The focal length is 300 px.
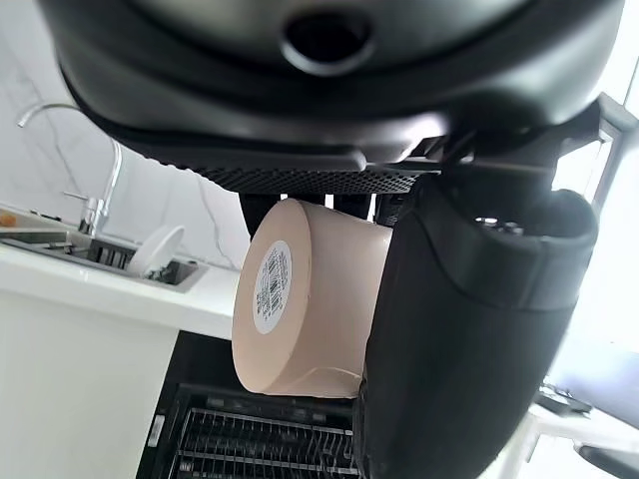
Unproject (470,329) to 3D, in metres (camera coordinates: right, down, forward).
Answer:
(0.026, 0.015, 0.058)

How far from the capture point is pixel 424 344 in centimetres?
6.3

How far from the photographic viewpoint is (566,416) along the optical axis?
735 millimetres

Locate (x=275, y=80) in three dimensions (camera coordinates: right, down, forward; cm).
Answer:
(-0.9, -2.6, 4.6)

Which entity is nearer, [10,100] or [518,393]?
[518,393]

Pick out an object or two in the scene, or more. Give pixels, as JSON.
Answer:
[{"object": "white barcode sticker", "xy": [267, 287]}, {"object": "beige cup", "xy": [301, 299]}]

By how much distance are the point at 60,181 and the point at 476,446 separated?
1.148 meters

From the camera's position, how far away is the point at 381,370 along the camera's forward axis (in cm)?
7.3

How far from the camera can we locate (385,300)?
0.072 metres

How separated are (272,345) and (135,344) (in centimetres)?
49.2

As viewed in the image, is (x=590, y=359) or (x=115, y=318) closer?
(x=115, y=318)

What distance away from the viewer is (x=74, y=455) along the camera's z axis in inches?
18.79

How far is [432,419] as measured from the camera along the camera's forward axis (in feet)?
0.219

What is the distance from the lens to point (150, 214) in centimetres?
90.7

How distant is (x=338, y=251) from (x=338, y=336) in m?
0.026

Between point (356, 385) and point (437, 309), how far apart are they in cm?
4.6

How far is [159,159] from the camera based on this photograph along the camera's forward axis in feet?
0.202
